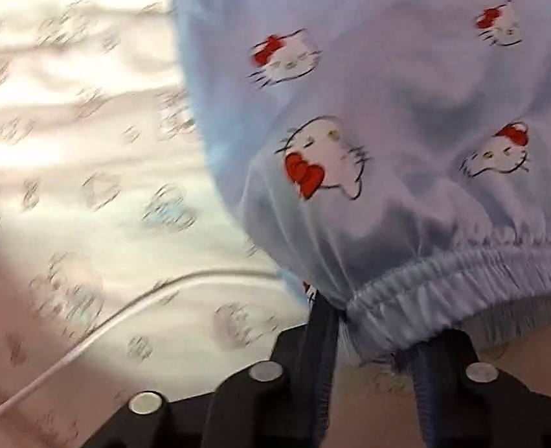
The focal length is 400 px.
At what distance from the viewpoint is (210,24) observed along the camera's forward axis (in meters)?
0.15

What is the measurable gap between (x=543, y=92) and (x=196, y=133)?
0.488 feet

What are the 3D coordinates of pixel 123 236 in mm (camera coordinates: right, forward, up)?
(-65, 161, -6)

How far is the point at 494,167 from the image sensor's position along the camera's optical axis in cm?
11.7

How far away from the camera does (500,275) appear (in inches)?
3.86

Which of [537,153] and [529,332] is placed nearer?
[537,153]

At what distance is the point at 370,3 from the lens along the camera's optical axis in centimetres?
14.6

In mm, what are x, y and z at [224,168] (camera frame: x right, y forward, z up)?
(-21, 159, 22)

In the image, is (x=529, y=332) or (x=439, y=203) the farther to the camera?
(x=529, y=332)

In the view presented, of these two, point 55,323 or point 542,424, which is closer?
point 542,424

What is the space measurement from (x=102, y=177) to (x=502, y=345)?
0.19 metres

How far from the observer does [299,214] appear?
0.11 m

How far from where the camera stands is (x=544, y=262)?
101mm

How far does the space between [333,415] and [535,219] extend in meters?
0.11

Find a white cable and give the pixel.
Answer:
(45,371)

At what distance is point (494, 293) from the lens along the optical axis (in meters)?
0.10

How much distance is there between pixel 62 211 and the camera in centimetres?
16.2

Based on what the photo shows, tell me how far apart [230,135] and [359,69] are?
0.180 feet
